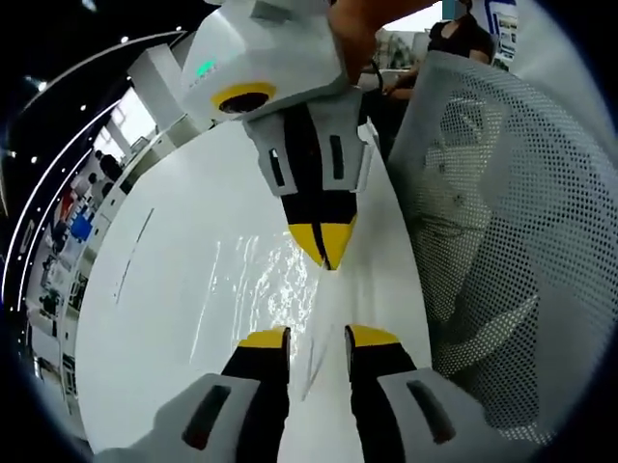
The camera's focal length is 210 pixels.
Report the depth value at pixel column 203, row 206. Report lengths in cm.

33.8 centimetres

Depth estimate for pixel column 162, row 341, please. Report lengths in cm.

19.8 centimetres

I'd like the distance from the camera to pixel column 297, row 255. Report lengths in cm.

21.7 centimetres

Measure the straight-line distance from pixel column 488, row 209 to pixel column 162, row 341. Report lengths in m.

0.402 metres

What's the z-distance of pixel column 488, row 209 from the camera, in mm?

119 millimetres

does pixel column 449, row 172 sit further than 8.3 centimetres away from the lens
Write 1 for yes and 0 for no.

1

